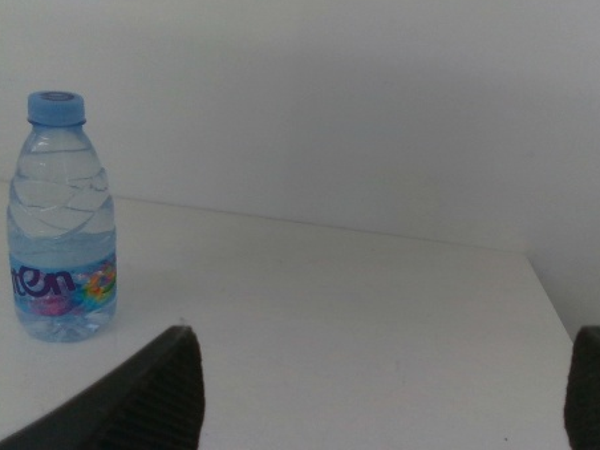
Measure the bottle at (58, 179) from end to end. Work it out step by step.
True size ≈ 16.6 cm
Edges: (56, 91), (64, 341)
Size in the image = √((64 - 56)² + (341 - 91)²) = 250 px
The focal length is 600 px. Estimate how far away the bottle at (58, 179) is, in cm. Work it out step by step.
Depth = focal length × true size / size in the image = 600 × 16.6 / 250 = 39.8 cm
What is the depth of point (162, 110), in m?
0.612
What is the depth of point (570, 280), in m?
0.684
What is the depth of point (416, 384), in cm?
43.4
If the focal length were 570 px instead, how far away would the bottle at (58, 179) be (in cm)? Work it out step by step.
Depth = focal length × true size / size in the image = 570 × 16.6 / 250 = 37.8 cm
